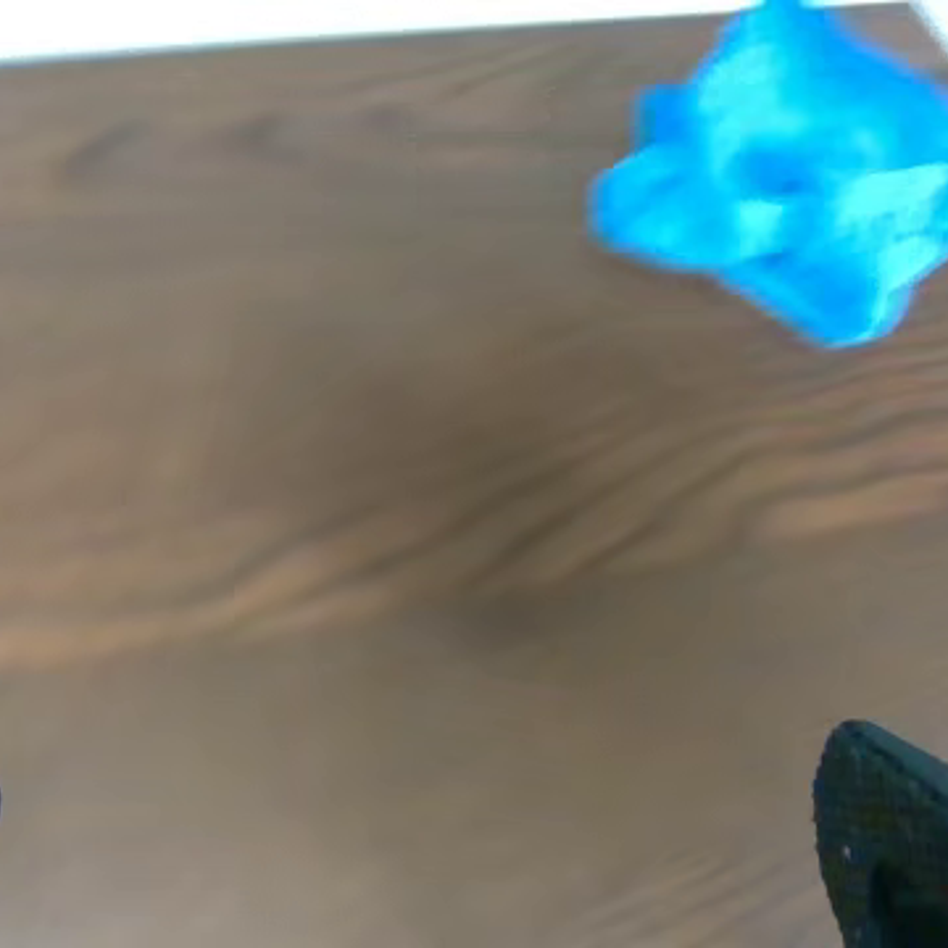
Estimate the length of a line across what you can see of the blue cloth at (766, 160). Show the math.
Physical span ≈ 16.8 cm
Endpoints: (657, 87), (931, 270)
Span in pixels = √((931 - 657)² + (270 - 87)²) = 329 px
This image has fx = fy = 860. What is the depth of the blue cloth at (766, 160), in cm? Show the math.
Depth = focal length · physical span / span in pixels = 860 · 16.8 / 329 = 43.9 cm
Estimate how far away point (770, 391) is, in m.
0.404
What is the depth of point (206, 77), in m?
0.474
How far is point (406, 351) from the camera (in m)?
0.399
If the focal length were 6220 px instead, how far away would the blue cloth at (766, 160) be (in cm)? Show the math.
Depth = focal length · physical span / span in pixels = 6220 · 16.8 / 329 = 317.6 cm
